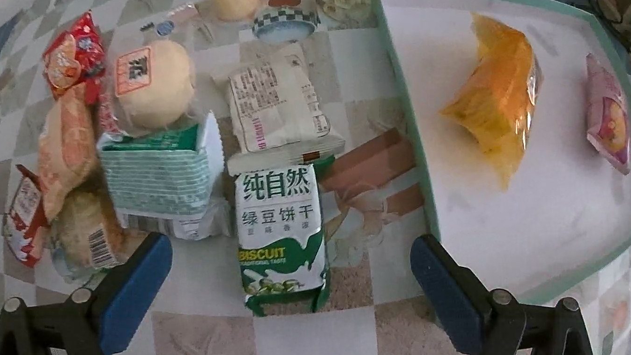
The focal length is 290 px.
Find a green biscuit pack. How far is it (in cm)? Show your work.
Pixel: (282, 237)
Endpoints: (238, 244), (324, 235)
Size in the image = √((324 - 238)² + (244 - 235)²) = 86 px
Physical size ≈ 4.0 cm
Depth = focal length × physical size / size in the image = 290 × 4.0 / 86 = 13.5 cm
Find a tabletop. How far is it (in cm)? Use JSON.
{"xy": [378, 345], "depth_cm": 12.5}
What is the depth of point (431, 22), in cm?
18.9
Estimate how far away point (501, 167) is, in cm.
13.2
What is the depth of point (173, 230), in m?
0.137
